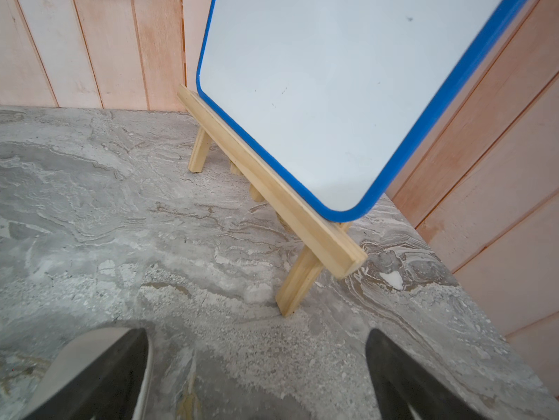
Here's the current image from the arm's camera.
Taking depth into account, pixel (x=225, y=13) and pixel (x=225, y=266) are 20.1 cm apart.
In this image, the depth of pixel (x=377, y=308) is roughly 21.4 cm.
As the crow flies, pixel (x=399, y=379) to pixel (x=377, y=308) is 14.4 cm.
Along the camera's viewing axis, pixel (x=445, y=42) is 10.0 cm out.
